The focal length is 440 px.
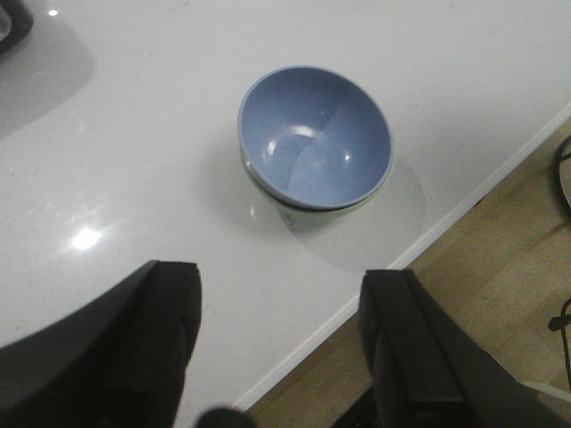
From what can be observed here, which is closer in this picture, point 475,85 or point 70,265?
point 70,265

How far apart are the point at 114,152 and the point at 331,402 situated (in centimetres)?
80.3

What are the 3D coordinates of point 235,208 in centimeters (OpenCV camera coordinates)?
(-4.8, 1.3, 41.2)

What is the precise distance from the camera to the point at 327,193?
0.392m

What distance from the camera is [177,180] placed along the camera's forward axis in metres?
0.425

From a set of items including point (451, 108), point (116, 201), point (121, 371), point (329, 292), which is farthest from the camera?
point (451, 108)

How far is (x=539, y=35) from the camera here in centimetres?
51.3

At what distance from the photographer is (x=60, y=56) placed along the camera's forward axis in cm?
49.8

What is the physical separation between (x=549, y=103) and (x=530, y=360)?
34.20 inches

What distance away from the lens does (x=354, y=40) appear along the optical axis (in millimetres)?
509

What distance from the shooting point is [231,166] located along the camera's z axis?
433mm

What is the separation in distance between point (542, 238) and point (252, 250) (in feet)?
3.705

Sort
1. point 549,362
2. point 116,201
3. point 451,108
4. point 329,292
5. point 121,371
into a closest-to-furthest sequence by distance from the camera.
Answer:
point 121,371, point 329,292, point 116,201, point 451,108, point 549,362

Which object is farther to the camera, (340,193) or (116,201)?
(116,201)

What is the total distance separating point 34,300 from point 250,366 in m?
0.191

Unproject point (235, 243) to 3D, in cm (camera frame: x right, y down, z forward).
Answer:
(-4.6, 4.5, 39.6)

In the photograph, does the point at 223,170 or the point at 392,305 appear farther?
the point at 223,170

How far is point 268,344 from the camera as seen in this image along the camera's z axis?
0.357 metres

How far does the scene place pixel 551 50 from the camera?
0.503 meters

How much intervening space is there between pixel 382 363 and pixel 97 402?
0.177 feet

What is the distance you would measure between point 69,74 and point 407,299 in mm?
496

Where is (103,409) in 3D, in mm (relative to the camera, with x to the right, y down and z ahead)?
(-32, 38, 78)

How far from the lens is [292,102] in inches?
16.06
